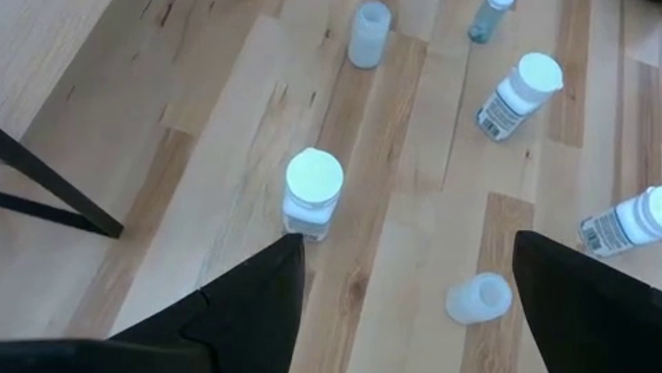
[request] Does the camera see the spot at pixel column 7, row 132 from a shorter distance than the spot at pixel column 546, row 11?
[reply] yep
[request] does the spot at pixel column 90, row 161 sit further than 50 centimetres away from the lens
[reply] nope
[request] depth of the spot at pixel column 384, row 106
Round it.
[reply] Close to 43 centimetres.
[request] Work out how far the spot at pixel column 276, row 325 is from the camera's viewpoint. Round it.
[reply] Somewhere near 8 centimetres.
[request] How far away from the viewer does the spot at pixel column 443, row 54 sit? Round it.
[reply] I'd estimate 46 centimetres.
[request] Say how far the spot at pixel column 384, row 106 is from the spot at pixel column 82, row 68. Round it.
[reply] Just about 25 centimetres.
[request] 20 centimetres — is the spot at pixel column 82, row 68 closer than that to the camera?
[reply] nope
